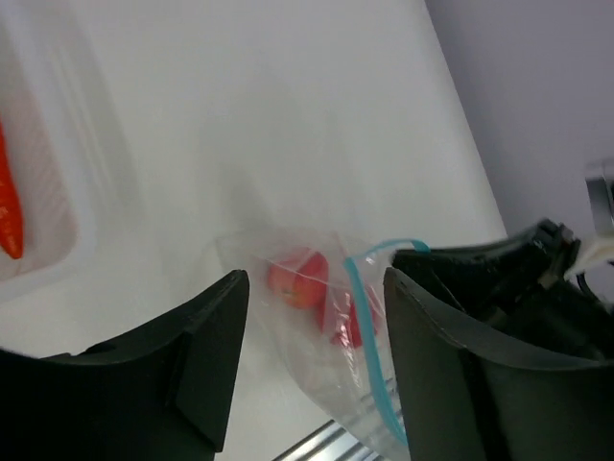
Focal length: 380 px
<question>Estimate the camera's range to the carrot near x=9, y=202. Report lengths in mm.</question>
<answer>323</answer>
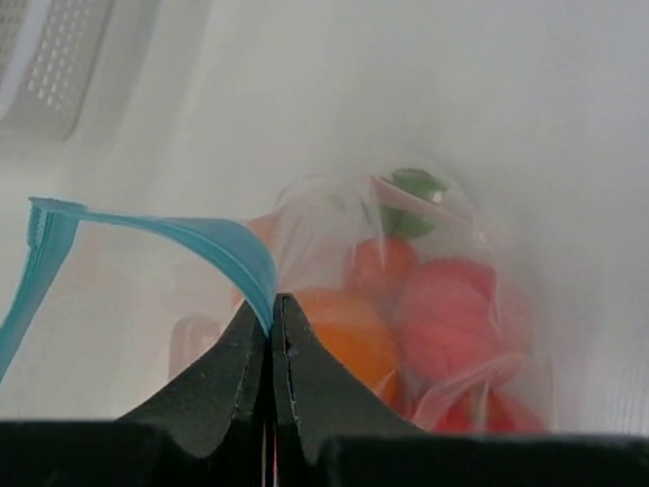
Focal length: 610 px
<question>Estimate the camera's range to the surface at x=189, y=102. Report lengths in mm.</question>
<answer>457</answer>
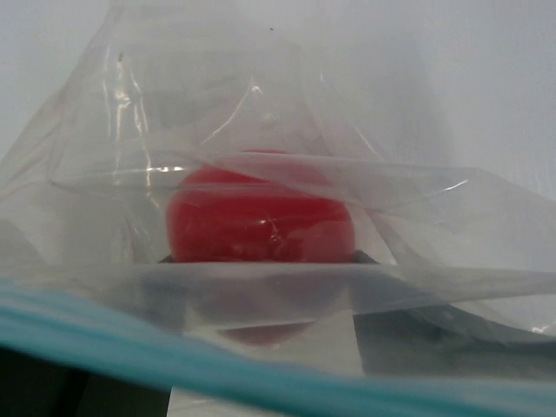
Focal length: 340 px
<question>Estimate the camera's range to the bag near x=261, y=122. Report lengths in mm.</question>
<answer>188</answer>
